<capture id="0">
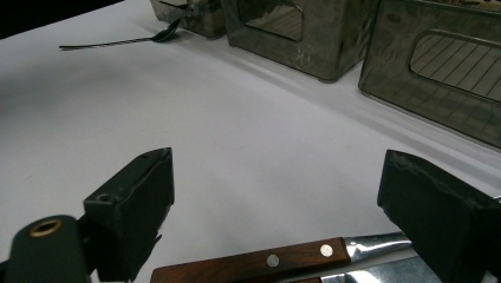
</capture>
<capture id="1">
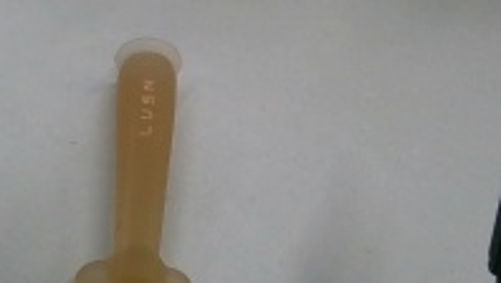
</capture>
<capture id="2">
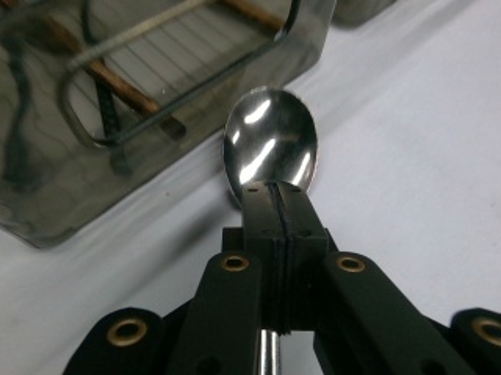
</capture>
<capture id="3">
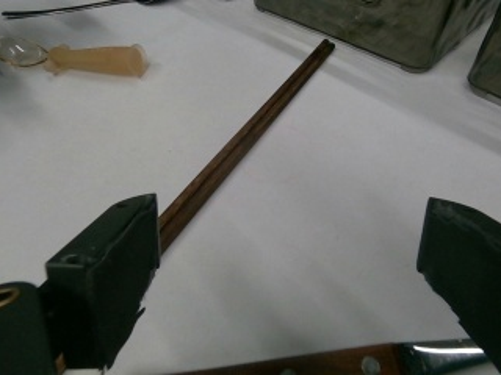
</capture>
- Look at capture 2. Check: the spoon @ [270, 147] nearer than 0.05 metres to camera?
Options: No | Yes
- No
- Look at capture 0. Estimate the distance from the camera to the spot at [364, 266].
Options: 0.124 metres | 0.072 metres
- 0.124 metres
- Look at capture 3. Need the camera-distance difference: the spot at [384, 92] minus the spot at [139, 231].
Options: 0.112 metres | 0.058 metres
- 0.112 metres
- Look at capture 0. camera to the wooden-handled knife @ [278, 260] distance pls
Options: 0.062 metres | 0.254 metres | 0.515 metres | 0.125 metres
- 0.125 metres
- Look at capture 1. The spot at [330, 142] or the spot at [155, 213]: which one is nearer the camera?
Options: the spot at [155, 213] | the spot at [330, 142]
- the spot at [155, 213]
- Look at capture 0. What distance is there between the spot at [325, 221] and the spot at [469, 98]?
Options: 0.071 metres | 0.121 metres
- 0.121 metres
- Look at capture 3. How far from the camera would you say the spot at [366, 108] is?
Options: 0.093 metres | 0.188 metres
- 0.188 metres
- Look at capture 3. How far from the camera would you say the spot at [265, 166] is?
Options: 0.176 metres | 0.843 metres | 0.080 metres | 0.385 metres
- 0.176 metres
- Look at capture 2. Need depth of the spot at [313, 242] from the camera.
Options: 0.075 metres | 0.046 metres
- 0.075 metres
